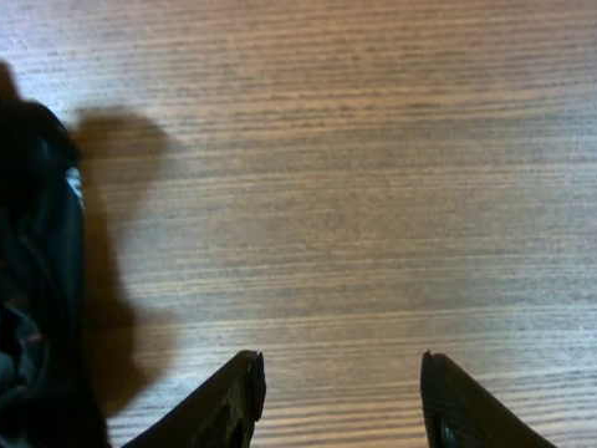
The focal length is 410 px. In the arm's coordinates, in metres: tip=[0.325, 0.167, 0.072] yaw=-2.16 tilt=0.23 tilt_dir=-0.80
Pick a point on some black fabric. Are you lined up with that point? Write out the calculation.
Black fabric: pixel (15, 203)
Spot straight below the gripper: (333, 264)
Gap right in the picture ≈ -0.114 m
Gap up in the picture ≈ 0.032 m
Picture right, in the arm's axes = (cos(yaw), sin(yaw)) = (cos(-2.16), sin(-2.16)) = (-0.556, -0.831)
Picture up, in the arm's axes = (-sin(yaw), cos(yaw)) = (0.831, -0.556)
Move = gap right × picture right + gap up × picture up = -0.114 × (-0.556, -0.831) + 0.032 × (0.831, -0.556) = (0.090, 0.077) m
Goal = tip + move = (0.325, 0.167) + (0.090, 0.077) = (0.415, 0.244) m
Length of the move = √(0.090² + 0.077²) = 0.118 m
Lined up (within 0.02 m)? 0.118 ≥ 0.02, so no
